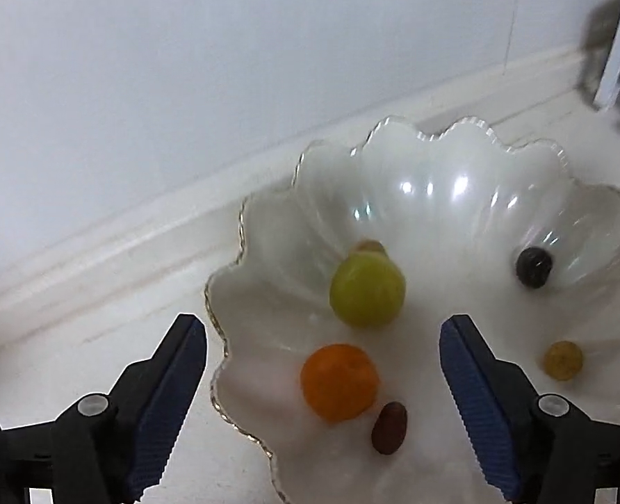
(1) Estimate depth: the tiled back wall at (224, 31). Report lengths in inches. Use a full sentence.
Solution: The tiled back wall at (224, 31) appears at a camera distance of 8.8 in.
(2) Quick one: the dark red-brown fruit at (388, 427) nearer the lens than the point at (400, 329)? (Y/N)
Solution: Y
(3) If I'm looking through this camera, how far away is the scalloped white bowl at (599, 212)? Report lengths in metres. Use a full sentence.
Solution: In camera coordinates, the scalloped white bowl at (599, 212) has a depth of 0.248 m.
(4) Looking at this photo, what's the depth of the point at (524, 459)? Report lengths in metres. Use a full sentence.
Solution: The point at (524, 459) appears at a camera distance of 0.065 m.
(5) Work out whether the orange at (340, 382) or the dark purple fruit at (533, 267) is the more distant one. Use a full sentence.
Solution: Given the orange at (340, 382) and the dark purple fruit at (533, 267), the farther one from the lens is the dark purple fruit.
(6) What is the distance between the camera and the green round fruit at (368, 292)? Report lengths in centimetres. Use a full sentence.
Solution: The range from the camera to the green round fruit at (368, 292) is 25.0 cm.
